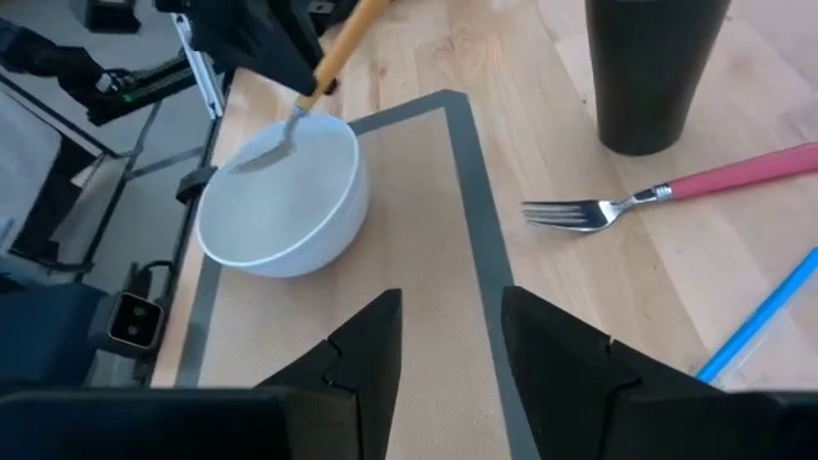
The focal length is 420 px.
**Question:** Sweeping your eyes across from the left edge, would the black cup be seen before or after the midpoint?
**Answer:** after

**Question:** If I slice the image with a vertical cut through the gripper, which piece, right or left, would not contain the black cup?
**Answer:** left

**Question:** If someone accidentally deleted half the image and the white bowl at (283, 212) vanished, which half went, right or left?
**Answer:** left

